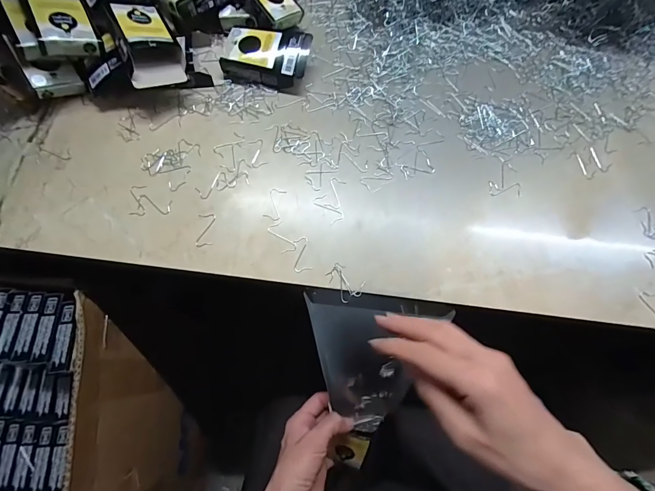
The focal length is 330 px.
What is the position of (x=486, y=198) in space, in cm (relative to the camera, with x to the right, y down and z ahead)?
(16.8, -5.0, 35.4)

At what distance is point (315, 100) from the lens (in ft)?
1.28

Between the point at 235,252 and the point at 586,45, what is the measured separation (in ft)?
1.62

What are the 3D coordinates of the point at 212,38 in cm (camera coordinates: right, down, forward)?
(-14.4, -25.7, 41.5)

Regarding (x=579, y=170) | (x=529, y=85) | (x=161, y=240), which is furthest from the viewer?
(x=529, y=85)

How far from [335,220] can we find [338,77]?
0.612ft

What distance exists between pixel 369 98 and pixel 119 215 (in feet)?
0.99

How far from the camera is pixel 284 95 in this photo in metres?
0.39

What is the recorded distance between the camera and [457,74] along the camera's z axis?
1.329ft

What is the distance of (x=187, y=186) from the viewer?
0.35 meters

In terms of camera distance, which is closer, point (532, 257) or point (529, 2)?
point (532, 257)

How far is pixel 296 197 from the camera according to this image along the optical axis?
1.155ft

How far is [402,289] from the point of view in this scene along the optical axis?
321 millimetres

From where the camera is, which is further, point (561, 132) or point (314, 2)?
point (314, 2)

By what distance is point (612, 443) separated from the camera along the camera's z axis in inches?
24.35

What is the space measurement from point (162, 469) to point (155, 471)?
2.5cm

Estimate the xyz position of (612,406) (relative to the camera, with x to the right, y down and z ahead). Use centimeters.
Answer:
(51.9, 29.4, 60.9)

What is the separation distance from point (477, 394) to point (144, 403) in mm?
431

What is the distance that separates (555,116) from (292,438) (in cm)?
46.8

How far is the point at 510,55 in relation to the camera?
0.42 meters

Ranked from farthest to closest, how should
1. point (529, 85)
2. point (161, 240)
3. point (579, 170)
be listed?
1. point (529, 85)
2. point (579, 170)
3. point (161, 240)

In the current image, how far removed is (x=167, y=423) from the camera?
50.1 centimetres

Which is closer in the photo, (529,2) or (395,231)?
(395,231)
